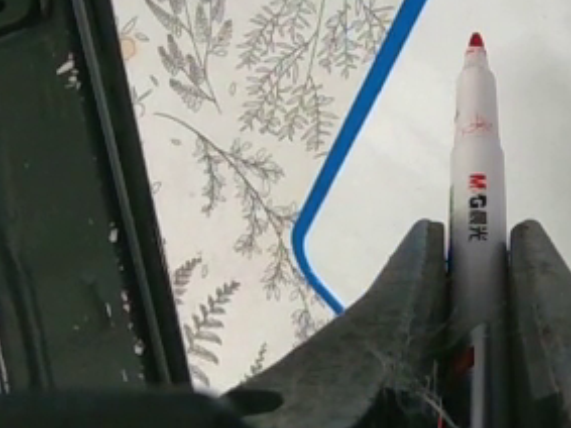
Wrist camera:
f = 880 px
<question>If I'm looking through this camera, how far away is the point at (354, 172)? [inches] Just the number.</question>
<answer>11.5</answer>
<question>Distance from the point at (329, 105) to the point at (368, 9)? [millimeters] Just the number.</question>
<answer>46</answer>
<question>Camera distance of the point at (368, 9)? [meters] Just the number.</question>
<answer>0.380</answer>
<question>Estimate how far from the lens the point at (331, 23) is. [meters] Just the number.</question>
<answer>0.384</answer>
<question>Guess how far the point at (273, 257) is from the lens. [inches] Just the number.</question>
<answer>15.0</answer>
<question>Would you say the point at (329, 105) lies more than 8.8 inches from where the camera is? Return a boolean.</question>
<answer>True</answer>
